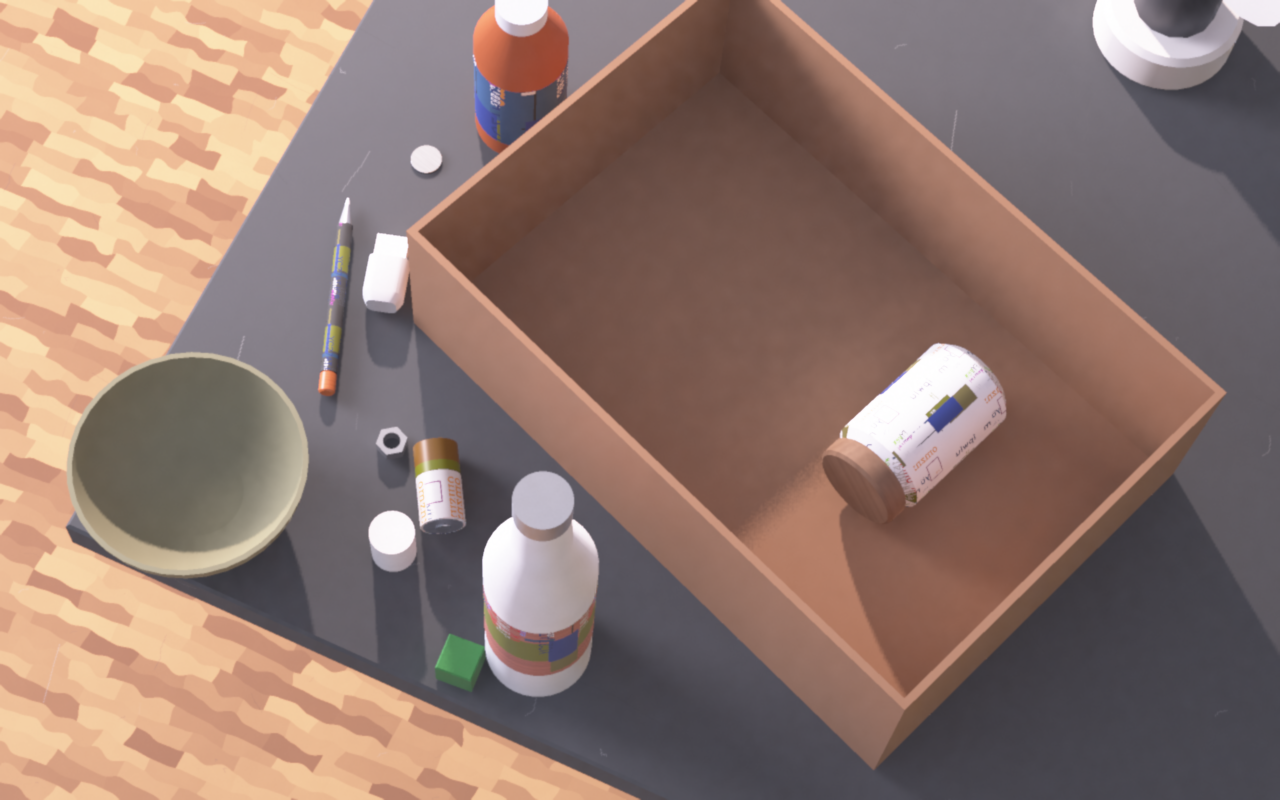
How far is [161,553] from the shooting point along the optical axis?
141.6cm

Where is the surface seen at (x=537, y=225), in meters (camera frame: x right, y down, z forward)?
(-0.062, -0.106, 1.519)

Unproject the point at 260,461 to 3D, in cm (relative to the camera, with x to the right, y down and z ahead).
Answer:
(-22.0, 3.6, 144.4)

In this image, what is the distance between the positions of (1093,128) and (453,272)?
1.460 ft

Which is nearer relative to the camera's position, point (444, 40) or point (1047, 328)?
point (1047, 328)

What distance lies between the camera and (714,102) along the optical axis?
1559 millimetres

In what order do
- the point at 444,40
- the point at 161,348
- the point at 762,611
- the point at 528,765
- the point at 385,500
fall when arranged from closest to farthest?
the point at 762,611 → the point at 385,500 → the point at 444,40 → the point at 528,765 → the point at 161,348

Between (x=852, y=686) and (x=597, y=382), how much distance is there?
0.263 meters

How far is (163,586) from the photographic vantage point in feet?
7.696

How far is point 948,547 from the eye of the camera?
4.754 ft

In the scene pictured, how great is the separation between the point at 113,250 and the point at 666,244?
3.627 feet

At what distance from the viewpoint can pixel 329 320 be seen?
58.31 inches

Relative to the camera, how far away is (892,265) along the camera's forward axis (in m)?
1.520

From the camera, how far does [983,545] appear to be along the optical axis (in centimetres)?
145.1

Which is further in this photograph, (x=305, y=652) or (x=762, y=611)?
(x=305, y=652)

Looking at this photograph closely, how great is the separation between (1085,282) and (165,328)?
127.6 cm

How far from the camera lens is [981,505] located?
4.791 feet
